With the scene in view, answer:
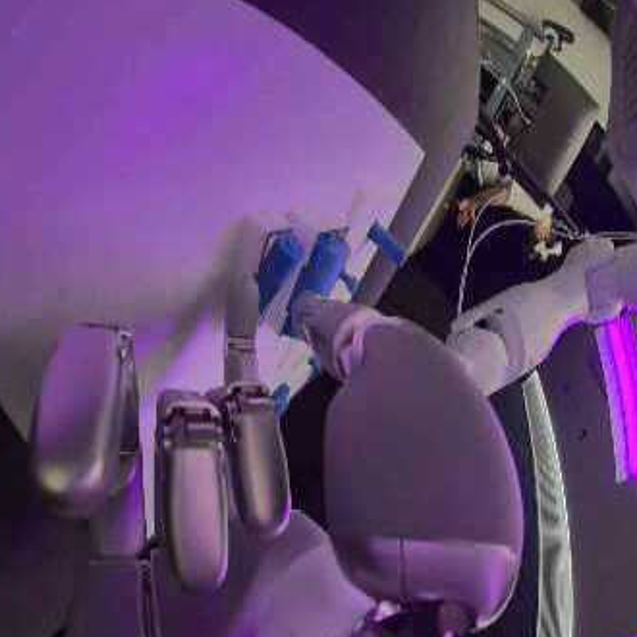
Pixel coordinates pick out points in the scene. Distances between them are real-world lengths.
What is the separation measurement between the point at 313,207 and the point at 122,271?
0.363ft

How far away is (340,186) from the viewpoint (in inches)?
6.51

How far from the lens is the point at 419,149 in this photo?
0.268 m

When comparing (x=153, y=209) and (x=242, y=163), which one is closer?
(x=153, y=209)

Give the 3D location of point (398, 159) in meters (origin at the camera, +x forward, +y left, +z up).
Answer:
(0.226, -0.077, 0.120)

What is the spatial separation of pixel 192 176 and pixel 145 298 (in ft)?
0.133

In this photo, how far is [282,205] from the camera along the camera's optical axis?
0.128 meters

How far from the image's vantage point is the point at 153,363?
0.344ft

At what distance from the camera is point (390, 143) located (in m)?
0.194

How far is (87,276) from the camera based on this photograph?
5.9 centimetres

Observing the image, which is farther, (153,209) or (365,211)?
(365,211)

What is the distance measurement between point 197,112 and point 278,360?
214mm

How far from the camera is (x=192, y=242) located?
0.300 feet

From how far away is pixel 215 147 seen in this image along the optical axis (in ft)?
0.257

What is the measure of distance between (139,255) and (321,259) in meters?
0.094

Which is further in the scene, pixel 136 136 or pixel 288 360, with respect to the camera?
pixel 288 360

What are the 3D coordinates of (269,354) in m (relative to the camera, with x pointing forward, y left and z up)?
(0.227, 0.044, -0.025)

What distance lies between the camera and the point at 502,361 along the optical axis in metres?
0.329

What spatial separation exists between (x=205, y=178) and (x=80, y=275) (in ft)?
0.162

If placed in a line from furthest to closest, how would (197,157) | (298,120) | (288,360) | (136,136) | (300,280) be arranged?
1. (288,360)
2. (300,280)
3. (298,120)
4. (197,157)
5. (136,136)

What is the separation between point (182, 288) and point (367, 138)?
13.8 cm

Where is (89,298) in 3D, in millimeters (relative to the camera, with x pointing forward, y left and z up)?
(62, 72, 8)

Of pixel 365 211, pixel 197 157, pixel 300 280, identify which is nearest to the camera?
pixel 197 157
